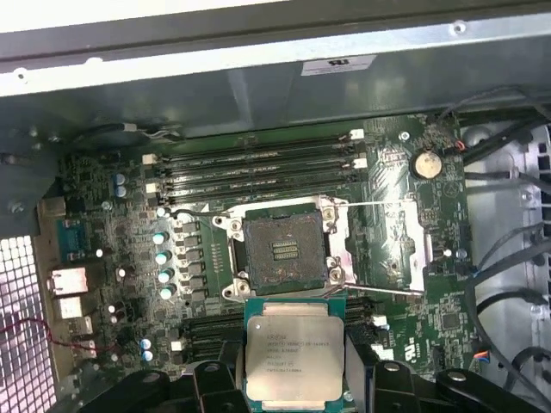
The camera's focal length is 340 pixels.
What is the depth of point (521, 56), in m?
0.155
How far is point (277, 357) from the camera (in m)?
0.144
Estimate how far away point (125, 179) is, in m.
0.255
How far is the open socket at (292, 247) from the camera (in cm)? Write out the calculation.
Actual span ≈ 8.7 cm
Opposite edges: (230, 256), (345, 241)
Apparent span = √((345 − 230)² + (256 − 241)²) = 116 px
Depth = focal length × actual span ÷ apparent span = 340 × 8.7 ÷ 116 = 25.5 cm
